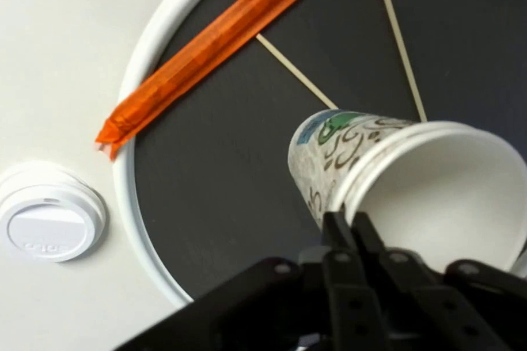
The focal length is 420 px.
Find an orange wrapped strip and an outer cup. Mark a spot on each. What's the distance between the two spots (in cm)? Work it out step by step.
Orange wrapped strip: at (201, 63), depth ~ 31.7 cm
Outer cup: at (340, 147), depth ~ 20.7 cm
Difference across the image ~ 11.4 cm
Depth difference = 31.7 - 20.7 = 11.0 cm
Distance = sqrt(difference across the image**2 + depth difference**2) = sqrt(11.4**2 + 11.0**2) = 15.8 cm
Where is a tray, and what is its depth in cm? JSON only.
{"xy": [219, 190], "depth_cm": 38.0}
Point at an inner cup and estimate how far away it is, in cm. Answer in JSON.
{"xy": [448, 196], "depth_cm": 22.2}
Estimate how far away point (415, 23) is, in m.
0.336
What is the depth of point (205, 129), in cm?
35.2
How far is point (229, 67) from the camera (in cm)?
33.2
